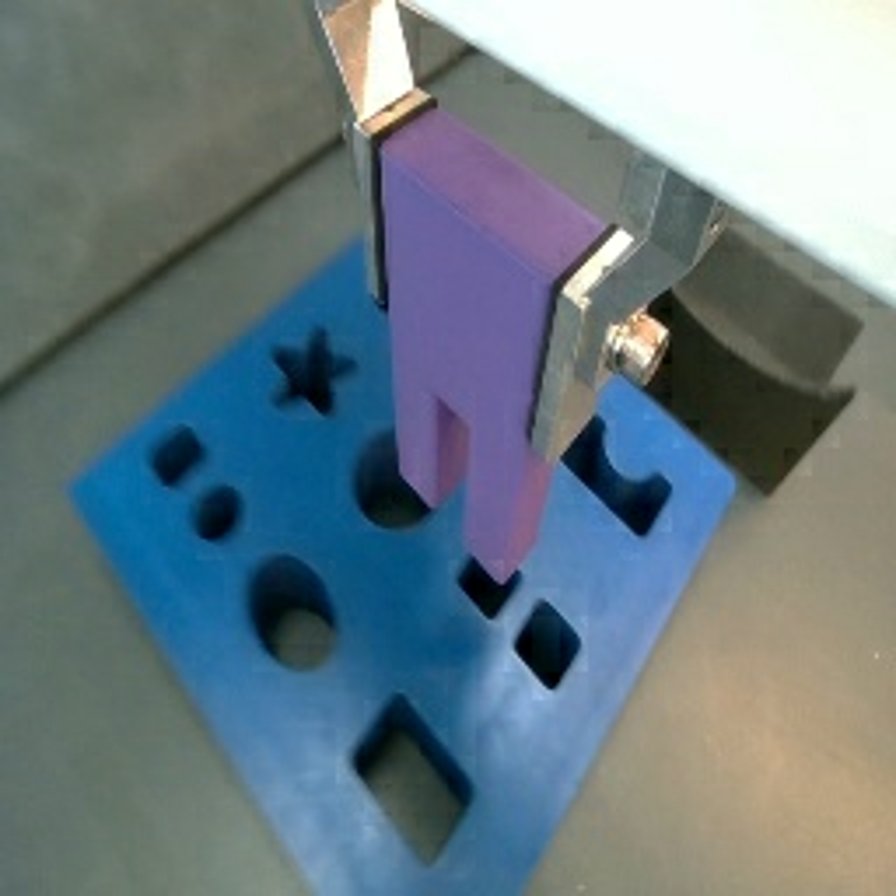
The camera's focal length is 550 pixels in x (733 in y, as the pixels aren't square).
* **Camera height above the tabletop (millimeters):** 272
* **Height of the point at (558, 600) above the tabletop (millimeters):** 48
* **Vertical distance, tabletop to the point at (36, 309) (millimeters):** 21
